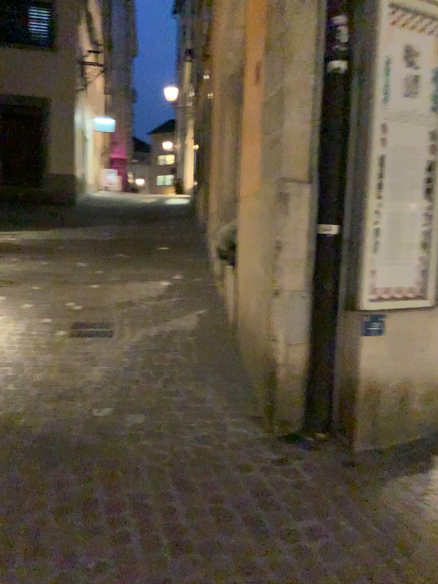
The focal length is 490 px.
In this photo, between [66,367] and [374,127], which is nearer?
[374,127]

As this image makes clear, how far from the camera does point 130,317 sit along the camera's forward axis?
185 inches

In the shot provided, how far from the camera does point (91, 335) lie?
13.7 ft

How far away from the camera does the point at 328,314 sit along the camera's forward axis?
267 cm

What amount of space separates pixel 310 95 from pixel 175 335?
2.33 m

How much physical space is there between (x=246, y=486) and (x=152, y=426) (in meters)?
0.73

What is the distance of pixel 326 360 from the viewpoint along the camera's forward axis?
2.69 meters

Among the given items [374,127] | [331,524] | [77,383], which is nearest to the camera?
[331,524]

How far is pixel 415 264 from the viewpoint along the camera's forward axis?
2.77 m

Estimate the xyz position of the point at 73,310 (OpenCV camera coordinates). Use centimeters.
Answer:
(-145, 25, 486)

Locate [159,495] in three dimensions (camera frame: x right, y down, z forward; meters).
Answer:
(-0.25, 0.91, 2.11)

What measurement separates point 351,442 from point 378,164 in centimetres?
151

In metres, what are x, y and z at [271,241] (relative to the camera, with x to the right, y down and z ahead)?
(0.29, -0.24, 2.65)

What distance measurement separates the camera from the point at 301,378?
2.74 meters

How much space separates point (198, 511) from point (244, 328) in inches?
62.8

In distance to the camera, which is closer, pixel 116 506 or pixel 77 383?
pixel 116 506

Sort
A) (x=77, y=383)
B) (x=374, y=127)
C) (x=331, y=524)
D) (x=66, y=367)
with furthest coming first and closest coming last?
(x=66, y=367) → (x=77, y=383) → (x=374, y=127) → (x=331, y=524)

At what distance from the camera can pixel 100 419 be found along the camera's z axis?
2.76 metres

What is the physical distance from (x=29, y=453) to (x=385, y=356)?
1.94m

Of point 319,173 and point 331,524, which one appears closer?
point 331,524

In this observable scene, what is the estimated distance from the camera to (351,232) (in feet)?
8.55

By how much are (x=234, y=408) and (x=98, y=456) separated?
0.95 metres

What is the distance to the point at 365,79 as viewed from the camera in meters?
2.50
